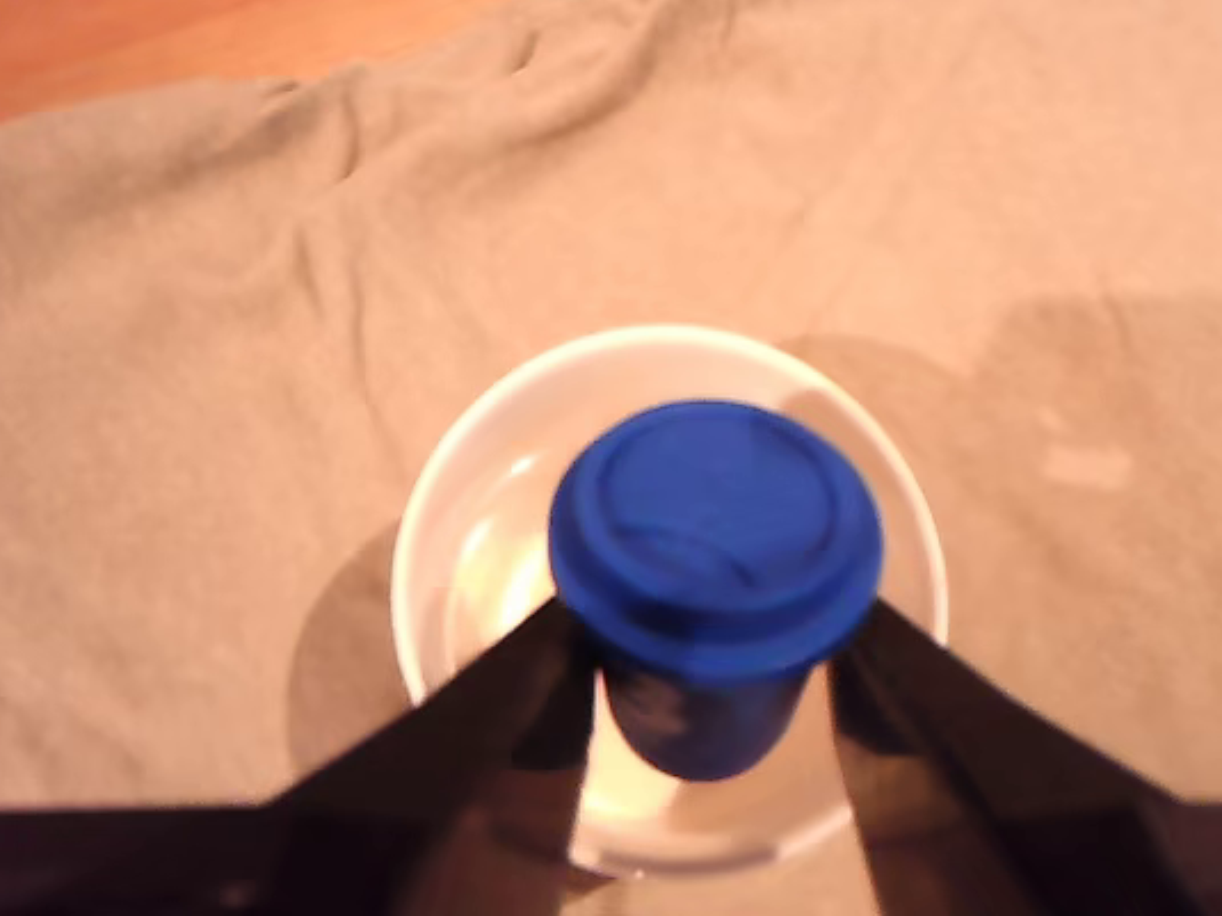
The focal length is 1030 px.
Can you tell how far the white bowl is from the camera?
Estimated at 160 mm.
